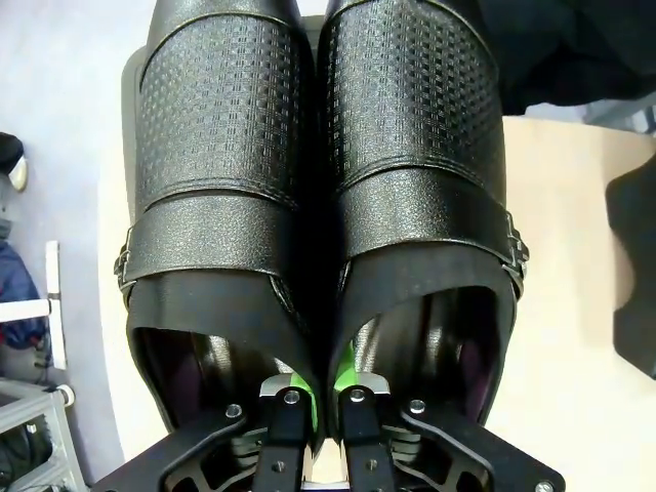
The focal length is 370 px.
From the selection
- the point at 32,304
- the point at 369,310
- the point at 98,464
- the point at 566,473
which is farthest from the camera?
the point at 98,464

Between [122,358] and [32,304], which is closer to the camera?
[122,358]

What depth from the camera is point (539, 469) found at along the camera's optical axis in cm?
7.1

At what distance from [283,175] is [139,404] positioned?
28.4 centimetres

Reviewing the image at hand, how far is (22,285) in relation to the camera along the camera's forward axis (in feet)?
3.656

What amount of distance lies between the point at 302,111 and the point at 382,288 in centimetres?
6.8

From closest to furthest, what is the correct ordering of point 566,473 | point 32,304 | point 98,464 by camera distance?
point 566,473 < point 32,304 < point 98,464

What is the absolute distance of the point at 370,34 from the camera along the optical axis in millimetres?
115

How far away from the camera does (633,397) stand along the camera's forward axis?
0.272 metres

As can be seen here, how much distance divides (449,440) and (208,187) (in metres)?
0.098

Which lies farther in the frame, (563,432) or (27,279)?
(27,279)

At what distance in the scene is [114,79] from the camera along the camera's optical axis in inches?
47.79

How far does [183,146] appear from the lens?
0.109 metres

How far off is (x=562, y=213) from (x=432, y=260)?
267mm

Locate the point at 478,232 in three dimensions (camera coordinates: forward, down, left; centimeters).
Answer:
(10.1, -0.6, -4.3)

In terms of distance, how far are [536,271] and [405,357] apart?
0.690 ft

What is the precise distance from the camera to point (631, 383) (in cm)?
27.3

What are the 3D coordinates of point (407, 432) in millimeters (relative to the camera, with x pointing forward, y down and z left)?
(97, 52, -23)

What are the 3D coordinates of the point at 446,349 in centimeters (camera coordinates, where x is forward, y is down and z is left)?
(13.6, 3.8, -4.6)

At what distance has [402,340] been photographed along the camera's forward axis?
0.138 meters

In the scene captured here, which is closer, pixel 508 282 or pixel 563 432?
pixel 508 282

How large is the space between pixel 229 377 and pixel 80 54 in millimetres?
1781

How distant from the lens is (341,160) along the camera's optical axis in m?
0.118
